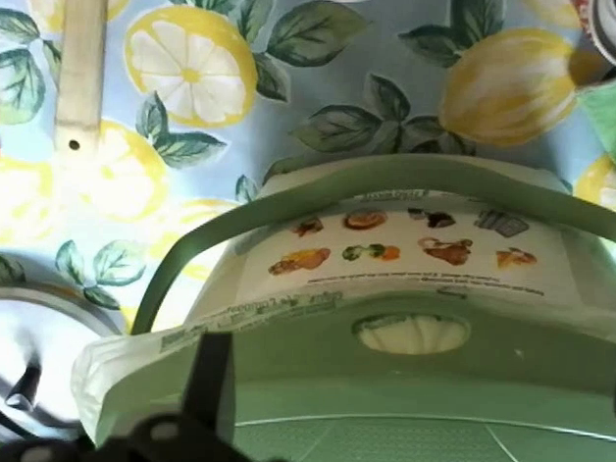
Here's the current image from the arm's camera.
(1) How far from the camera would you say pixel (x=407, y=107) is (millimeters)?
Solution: 425 mm
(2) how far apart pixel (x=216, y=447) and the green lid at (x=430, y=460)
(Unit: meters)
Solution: 0.184 m
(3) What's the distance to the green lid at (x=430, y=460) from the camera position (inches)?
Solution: 10.8 in
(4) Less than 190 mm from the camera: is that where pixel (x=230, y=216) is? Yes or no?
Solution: no
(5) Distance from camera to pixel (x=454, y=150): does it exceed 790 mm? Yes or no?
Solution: no
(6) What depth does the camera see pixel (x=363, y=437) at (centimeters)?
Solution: 27.4 cm
